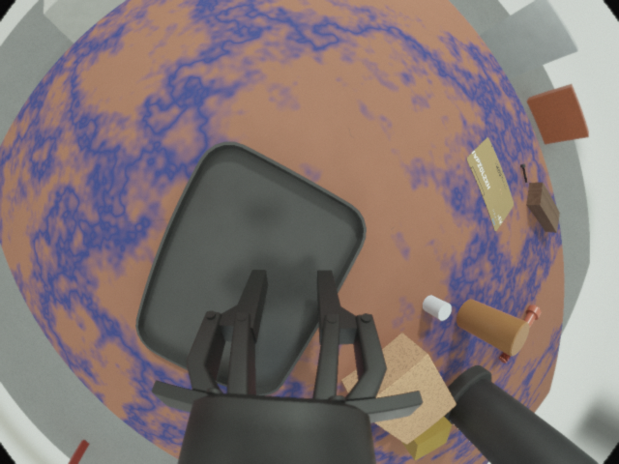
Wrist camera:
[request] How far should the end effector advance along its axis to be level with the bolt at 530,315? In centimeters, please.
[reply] 2.3 centimeters forward.
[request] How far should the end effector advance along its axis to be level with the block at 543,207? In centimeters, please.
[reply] 7.0 centimeters forward.
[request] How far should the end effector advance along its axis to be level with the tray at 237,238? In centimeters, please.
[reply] 1.8 centimeters forward.
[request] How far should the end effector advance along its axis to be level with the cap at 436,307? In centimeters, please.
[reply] 0.7 centimeters forward.
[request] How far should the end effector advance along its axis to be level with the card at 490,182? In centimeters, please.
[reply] 8.0 centimeters forward.
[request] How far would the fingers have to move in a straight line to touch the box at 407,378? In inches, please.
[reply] approx 4.5 inches
